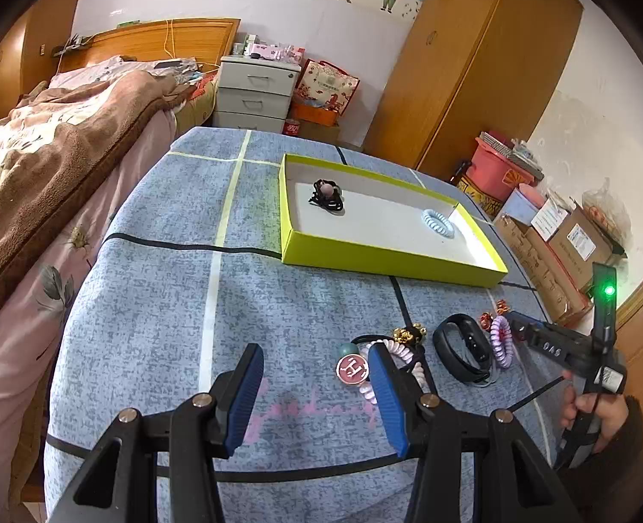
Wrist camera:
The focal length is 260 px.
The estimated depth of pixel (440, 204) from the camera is 37.0 centimeters.
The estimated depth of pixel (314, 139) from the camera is 156.6 centimeters.
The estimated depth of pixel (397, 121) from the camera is 131.1 centimeters.
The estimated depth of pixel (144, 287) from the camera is 15.0 centimeters.
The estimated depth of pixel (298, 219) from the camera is 25.6 centimeters.
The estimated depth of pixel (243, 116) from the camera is 117.9 centimeters.
